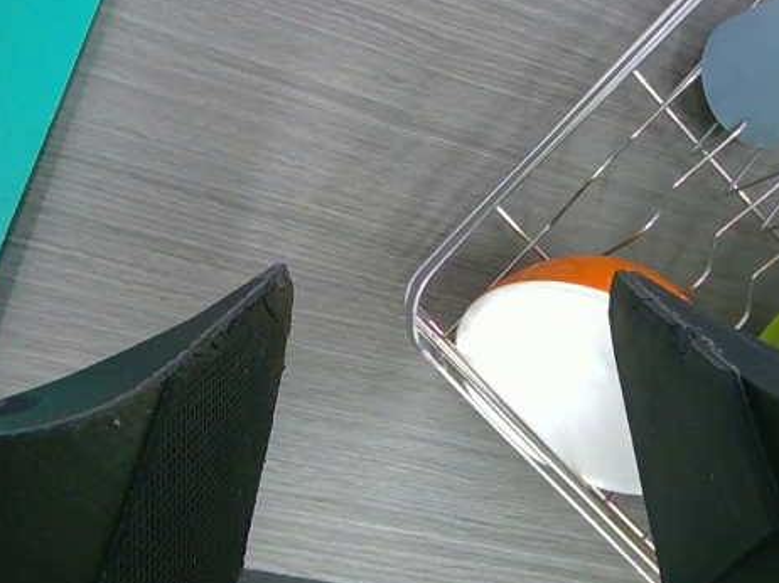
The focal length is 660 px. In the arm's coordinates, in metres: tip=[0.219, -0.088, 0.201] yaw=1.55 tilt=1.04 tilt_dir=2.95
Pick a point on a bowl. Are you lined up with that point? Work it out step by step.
Bowl: pixel (564, 364)
Spot straight below the gripper: (354, 293)
Gap right in the image ≈ 0.074 m
Gap up in the image ≈ -0.029 m
Image right, in the arm's axes = (cos(yaw), sin(yaw)) = (cos(1.55), sin(1.55)) = (0.021, 1.000)
Image up, in the arm's axes = (-sin(yaw), cos(yaw)) = (-1.000, 0.021)
Move = gap right · image right + gap up · image up = 0.074 · (0.021, 1.000) + (-0.029) · (-1.000, 0.021) = (0.031, 0.073) m
New position = tip + move = (0.219, -0.088) + (0.031, 0.073) = (0.250, -0.015) m
Distance to move = √(0.031² + 0.073²) = 0.079 m
Lined up (within 0.02 m)? 0.079 ≥ 0.02, so no
